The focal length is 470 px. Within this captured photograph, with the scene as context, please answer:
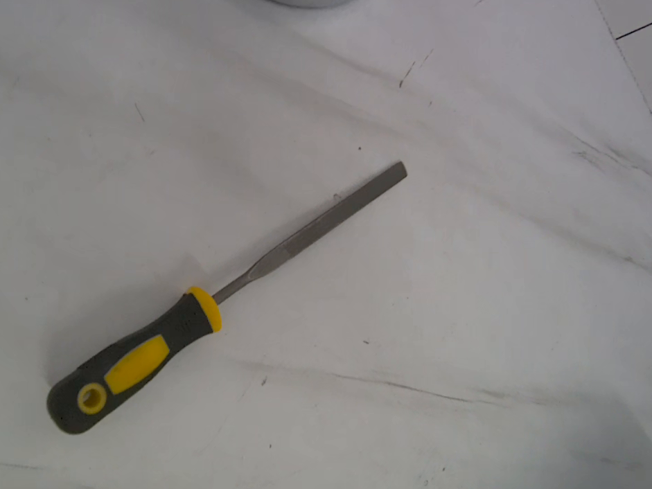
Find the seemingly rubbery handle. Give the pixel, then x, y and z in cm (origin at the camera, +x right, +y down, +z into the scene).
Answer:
(137, 361), at (-5.8, 3.4, 13.3)

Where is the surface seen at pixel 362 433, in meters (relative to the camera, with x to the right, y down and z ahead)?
(0.015, 0.078, 0.210)

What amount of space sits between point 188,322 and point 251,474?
0.066 m

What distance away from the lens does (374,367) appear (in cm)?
21.8

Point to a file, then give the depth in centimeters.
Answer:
(199, 312), 15.1 centimeters

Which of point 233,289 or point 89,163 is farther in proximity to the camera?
point 233,289

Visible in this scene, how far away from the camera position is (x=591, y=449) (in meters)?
0.325

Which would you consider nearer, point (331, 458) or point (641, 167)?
point (331, 458)

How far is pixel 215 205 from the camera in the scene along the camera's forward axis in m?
0.173

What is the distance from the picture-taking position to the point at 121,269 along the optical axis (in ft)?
0.483

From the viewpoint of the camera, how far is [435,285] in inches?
9.74

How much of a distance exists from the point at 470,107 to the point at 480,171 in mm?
31

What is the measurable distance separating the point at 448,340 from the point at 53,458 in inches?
7.45

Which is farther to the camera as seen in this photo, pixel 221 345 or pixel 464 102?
pixel 464 102

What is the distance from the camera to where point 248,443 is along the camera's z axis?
0.173 meters

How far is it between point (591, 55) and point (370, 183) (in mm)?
217

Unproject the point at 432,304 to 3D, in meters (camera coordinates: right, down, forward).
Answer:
(0.048, 0.028, 0.245)

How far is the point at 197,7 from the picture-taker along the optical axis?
176 millimetres

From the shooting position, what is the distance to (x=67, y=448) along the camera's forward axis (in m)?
0.130
